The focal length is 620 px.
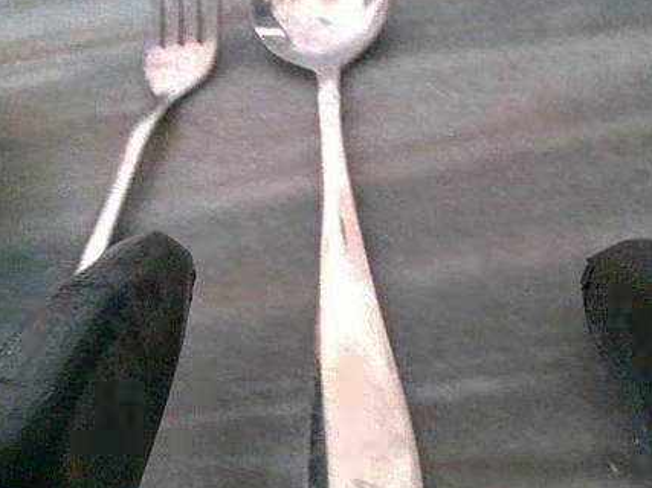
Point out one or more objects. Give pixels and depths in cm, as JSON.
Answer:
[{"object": "spoon handle", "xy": [364, 449], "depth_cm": 9.7}]

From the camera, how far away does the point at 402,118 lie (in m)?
0.136

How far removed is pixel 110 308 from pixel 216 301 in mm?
46

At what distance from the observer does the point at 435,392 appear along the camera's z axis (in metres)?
0.099

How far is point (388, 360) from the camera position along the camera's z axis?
105 mm

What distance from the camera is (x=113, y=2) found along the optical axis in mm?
191

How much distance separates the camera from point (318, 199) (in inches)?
5.02

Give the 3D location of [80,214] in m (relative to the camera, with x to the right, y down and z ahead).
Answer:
(-0.055, -0.007, 0.138)

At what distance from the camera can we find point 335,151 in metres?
0.134

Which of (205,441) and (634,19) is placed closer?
(205,441)

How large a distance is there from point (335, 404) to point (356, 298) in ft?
0.066

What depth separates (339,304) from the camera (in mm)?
112

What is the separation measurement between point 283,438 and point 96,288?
0.137 ft

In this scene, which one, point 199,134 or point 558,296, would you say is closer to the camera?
point 558,296

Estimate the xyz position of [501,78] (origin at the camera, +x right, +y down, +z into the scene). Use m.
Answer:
(0.040, -0.038, 0.138)

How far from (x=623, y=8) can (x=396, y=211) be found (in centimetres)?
7.9

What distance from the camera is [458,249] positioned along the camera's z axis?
0.114m

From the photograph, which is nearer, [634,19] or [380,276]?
[380,276]
